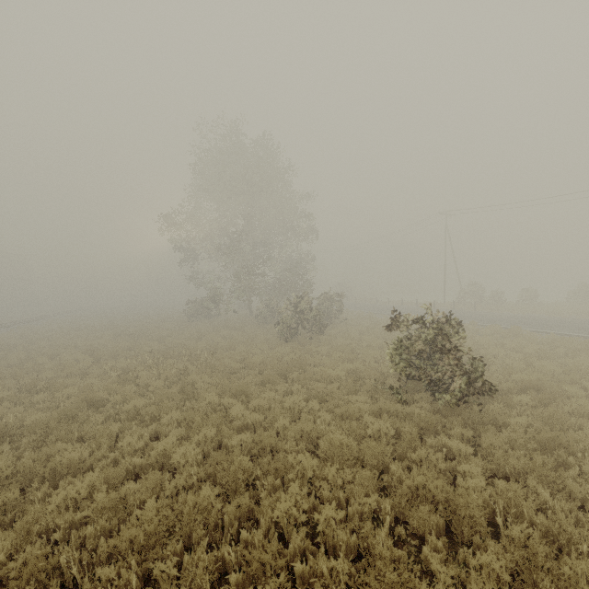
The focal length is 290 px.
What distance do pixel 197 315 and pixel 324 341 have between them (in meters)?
18.0

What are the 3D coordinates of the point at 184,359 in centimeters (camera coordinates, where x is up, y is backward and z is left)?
(-321, -1457, 544)

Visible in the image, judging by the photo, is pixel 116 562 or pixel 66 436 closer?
pixel 116 562

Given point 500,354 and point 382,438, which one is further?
point 500,354

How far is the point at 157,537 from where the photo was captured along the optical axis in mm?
4449

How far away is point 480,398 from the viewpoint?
8938 mm

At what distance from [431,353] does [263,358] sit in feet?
26.3

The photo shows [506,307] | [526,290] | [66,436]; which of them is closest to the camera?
[66,436]

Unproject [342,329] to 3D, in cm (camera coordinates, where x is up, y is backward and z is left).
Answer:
(-259, -2156, -354)

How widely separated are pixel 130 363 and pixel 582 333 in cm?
2458

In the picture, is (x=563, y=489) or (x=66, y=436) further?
(x=66, y=436)

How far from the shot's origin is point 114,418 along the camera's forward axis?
9.23 metres

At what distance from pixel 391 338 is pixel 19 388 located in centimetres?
1827

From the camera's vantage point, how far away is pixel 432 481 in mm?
5258

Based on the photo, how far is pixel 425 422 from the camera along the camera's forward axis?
734 centimetres

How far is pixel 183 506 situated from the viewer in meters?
4.69

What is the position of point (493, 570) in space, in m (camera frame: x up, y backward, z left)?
(-3.60, -3.85, -2.61)

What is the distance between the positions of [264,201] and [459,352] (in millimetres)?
28203

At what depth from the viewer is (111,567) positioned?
406cm

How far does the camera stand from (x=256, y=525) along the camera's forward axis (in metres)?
5.00

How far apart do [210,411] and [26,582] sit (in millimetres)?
5321

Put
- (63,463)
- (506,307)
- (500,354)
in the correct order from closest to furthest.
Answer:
(63,463)
(500,354)
(506,307)
